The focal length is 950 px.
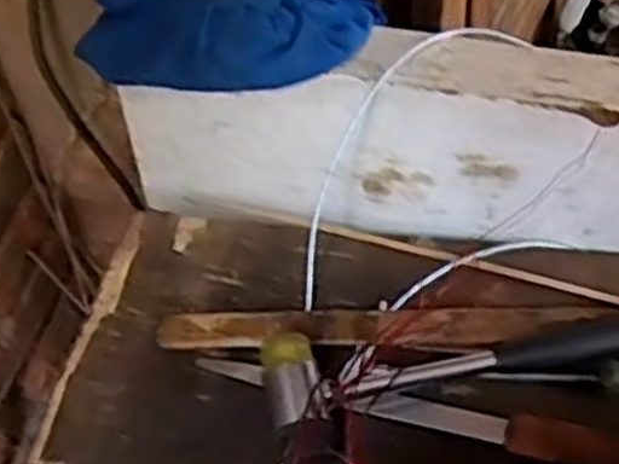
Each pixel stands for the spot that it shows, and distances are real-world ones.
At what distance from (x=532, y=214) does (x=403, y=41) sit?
142 millimetres

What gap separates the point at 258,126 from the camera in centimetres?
64.3

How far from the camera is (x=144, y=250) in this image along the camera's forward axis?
0.648 metres

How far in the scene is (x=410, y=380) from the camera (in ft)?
1.854

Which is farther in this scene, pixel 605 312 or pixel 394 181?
pixel 394 181

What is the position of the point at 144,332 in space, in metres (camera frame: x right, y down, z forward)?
(-0.104, 0.064, 0.602)

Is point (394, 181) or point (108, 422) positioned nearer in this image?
point (108, 422)

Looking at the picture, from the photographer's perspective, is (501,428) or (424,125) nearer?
(501,428)

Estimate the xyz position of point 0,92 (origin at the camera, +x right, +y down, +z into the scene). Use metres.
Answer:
(-0.257, -0.116, 0.821)

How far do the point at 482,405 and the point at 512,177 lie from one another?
152 millimetres

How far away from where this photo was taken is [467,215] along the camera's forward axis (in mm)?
643

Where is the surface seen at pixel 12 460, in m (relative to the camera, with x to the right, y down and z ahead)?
(-0.276, 0.214, 0.892)

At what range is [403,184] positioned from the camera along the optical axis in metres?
0.641

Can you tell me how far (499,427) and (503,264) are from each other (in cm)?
12.0

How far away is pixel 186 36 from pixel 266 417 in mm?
237

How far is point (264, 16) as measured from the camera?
1.919ft

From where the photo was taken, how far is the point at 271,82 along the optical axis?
0.603 m

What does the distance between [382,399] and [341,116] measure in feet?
0.604

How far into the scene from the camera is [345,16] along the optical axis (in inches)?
23.95

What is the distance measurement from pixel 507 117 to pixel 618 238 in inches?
4.69

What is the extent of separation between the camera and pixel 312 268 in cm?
61.8
